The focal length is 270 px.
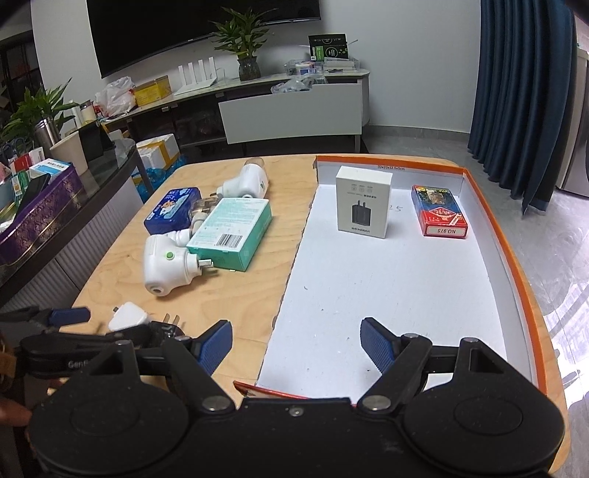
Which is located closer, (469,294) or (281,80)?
(469,294)

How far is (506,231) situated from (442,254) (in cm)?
89.6

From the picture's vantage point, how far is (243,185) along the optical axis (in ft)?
1.167

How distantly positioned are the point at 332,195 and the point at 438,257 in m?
0.177

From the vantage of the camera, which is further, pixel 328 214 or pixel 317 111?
pixel 317 111

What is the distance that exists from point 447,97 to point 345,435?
1.828 metres

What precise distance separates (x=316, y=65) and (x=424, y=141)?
0.827 meters

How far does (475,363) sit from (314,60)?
1.531m

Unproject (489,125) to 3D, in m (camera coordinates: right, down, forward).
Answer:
(1.032, -0.704, 1.074)

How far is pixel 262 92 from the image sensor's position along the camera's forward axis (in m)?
1.082

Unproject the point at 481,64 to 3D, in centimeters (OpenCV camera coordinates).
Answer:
(101.1, -104.9, 95.3)

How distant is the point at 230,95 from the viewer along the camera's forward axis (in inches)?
43.44

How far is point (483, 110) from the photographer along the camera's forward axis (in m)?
1.089

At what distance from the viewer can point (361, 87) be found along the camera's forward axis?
1.019 metres

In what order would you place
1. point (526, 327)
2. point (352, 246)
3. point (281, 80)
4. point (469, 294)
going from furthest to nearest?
point (281, 80) > point (352, 246) > point (469, 294) > point (526, 327)

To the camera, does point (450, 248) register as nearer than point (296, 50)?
Yes

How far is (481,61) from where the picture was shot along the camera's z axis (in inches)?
37.17

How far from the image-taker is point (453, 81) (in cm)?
118.6

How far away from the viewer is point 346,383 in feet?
0.651

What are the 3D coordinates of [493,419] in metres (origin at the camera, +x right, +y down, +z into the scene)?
(0.045, 0.037, 0.041)

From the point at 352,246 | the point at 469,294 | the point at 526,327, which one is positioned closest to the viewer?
the point at 526,327

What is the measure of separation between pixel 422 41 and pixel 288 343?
1.671m

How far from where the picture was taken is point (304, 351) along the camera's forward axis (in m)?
0.223
